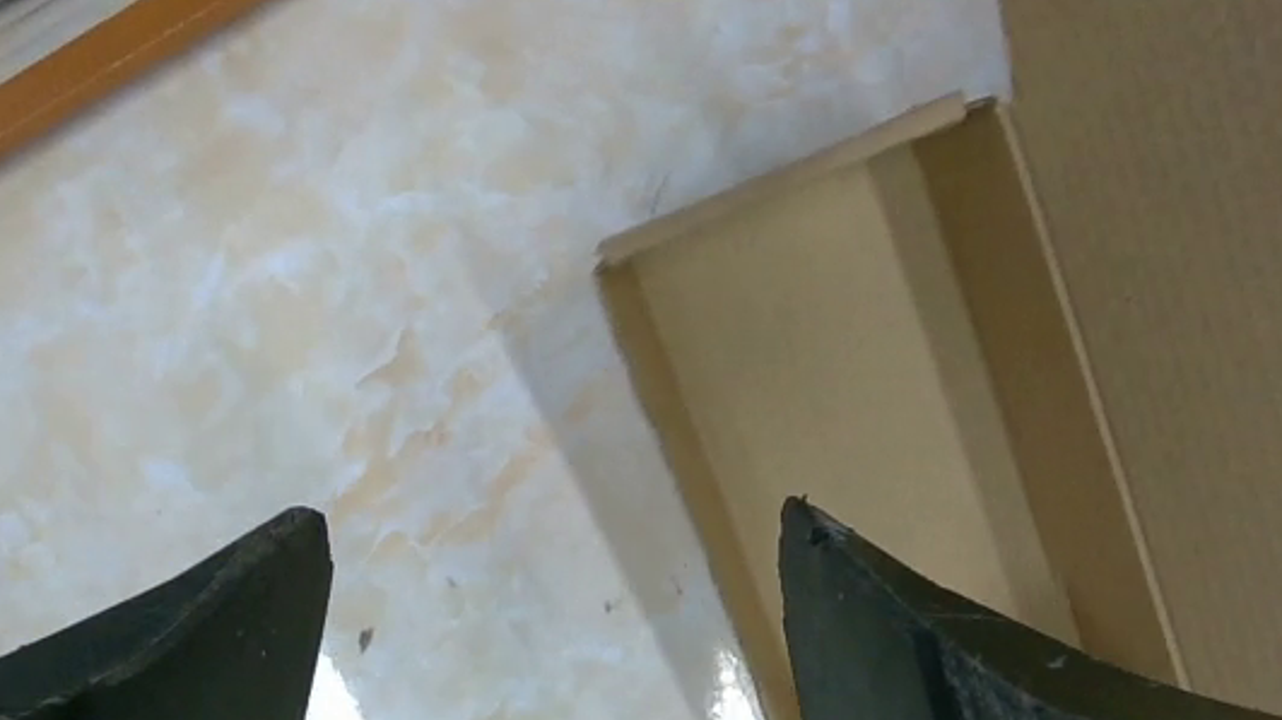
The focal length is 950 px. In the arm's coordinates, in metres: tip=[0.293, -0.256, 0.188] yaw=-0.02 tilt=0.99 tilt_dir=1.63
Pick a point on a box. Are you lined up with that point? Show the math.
Box: at (998, 333)
Where the gripper would land, going straight down: (614, 521)
Gap right in the picture ~ 0.113 m
Gap up in the picture ~ 0.053 m
Picture right, in the arm's axes = (cos(yaw), sin(yaw)) = (cos(-0.02), sin(-0.02)) = (1.000, -0.020)
Picture up, in the arm's axes = (-sin(yaw), cos(yaw)) = (0.020, 1.000)
Move = gap right * picture right + gap up * picture up = 0.113 * (1.000, -0.020) + 0.053 * (0.020, 1.000) = (0.114, 0.051) m
New position = tip + move = (0.293, -0.256) + (0.114, 0.051) = (0.407, -0.205) m
Distance to move = sqrt(0.114**2 + 0.051**2) = 0.125 m
Lined up (within 0.02 m)? 0.125 >= 0.02, so no
